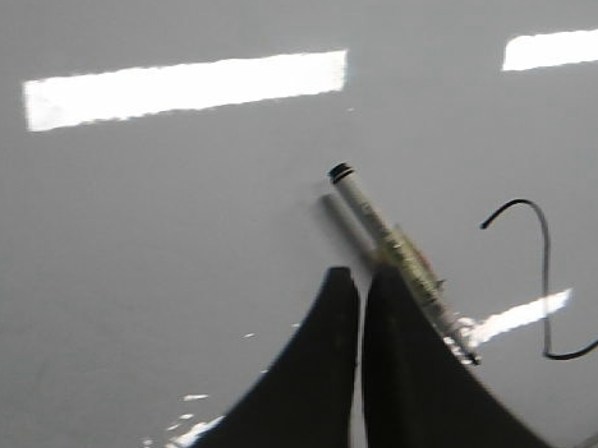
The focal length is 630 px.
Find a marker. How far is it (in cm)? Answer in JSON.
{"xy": [396, 250], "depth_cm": 36.2}
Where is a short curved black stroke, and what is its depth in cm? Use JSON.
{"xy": [516, 202], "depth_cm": 44.2}
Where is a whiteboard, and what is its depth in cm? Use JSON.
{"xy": [147, 248], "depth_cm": 32.1}
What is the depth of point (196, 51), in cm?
38.8
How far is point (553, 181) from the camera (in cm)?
46.7
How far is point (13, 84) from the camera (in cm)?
33.0
